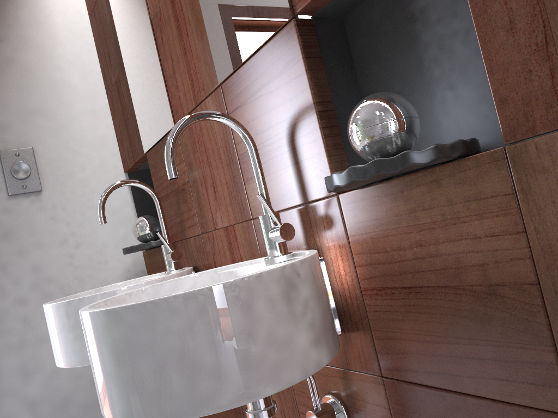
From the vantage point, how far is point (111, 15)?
168 cm

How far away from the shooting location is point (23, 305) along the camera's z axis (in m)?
1.67

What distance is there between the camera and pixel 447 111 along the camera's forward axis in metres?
0.75

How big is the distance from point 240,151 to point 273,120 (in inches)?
6.4

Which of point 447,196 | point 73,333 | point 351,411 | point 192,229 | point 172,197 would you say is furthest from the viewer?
point 172,197

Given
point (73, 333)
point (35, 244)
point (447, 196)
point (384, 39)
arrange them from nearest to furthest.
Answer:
point (447, 196) < point (384, 39) < point (73, 333) < point (35, 244)

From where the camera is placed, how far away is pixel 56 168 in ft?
5.86

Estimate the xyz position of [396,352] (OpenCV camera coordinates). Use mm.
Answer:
(188, 231, 776)

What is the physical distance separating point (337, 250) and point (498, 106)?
39 cm

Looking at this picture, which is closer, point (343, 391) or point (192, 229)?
point (343, 391)

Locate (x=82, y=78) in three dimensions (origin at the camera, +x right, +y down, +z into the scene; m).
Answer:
(-0.77, -0.51, 1.88)

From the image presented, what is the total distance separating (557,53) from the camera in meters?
0.49

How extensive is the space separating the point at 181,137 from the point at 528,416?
1.06 m

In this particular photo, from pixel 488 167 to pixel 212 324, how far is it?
0.40 meters

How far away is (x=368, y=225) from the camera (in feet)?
2.55

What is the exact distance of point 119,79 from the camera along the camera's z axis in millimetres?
1742

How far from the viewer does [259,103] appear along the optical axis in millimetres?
985

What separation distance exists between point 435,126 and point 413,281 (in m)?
0.25

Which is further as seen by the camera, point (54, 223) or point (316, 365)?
point (54, 223)

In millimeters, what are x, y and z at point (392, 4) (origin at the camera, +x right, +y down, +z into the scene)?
(188, -340, 802)

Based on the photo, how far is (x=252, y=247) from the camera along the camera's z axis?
112 centimetres

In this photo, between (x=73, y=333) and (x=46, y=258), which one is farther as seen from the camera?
(x=46, y=258)

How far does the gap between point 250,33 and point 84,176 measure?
3.72 feet
